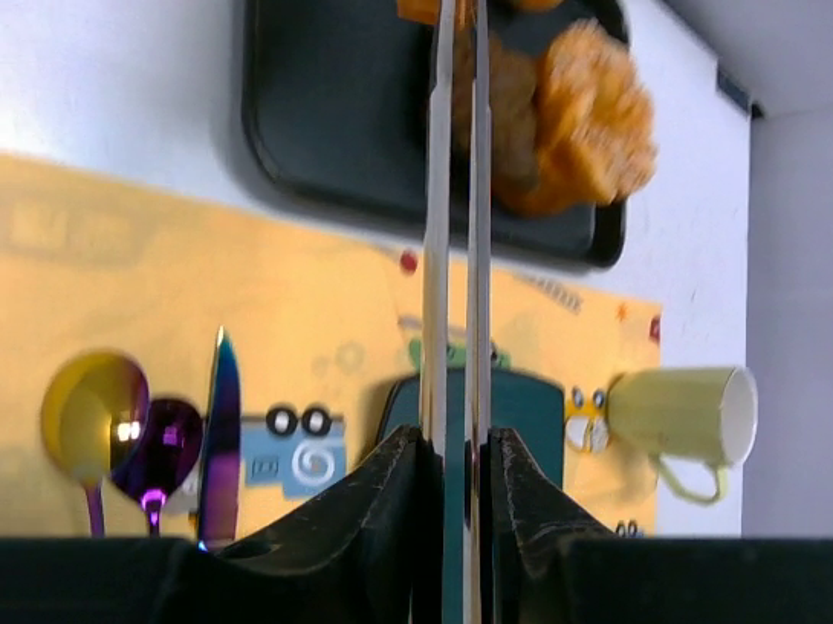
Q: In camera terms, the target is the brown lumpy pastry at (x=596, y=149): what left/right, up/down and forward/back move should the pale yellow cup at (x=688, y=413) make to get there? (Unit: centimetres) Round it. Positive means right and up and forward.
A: (-9, 18, -10)
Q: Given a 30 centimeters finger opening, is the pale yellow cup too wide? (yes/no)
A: no
